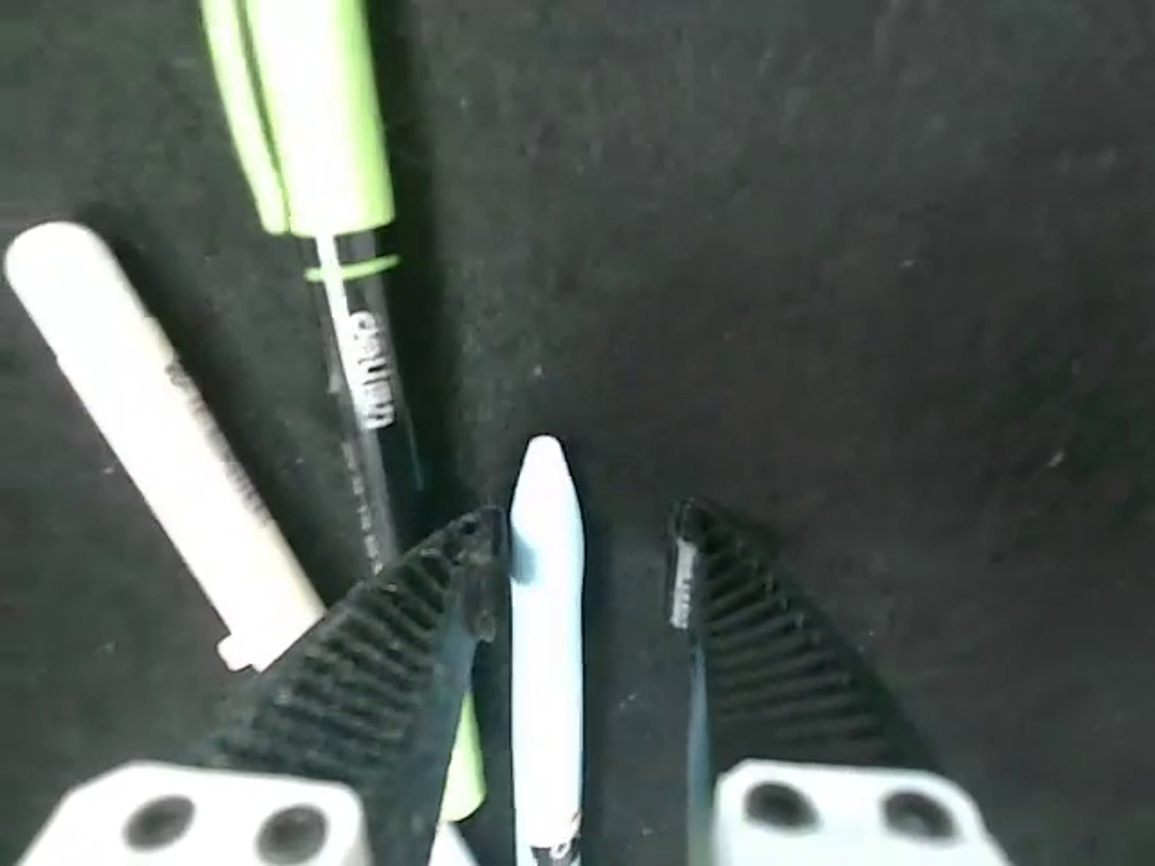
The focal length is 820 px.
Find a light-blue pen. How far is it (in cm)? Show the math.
Location: (544, 634)
Edges: (511, 650), (582, 650)
Size in pixels = 582 - 511 = 71 px
Real size ~ 1.1 cm
Distance = focal length * real size / size in pixels = 820 * 1.1 / 71 = 12.7 cm
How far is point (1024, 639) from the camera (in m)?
0.130
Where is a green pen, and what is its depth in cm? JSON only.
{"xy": [314, 128], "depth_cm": 9.5}
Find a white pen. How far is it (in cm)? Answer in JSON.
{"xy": [154, 435], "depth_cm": 11.5}
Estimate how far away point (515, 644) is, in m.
0.132
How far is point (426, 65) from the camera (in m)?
0.099
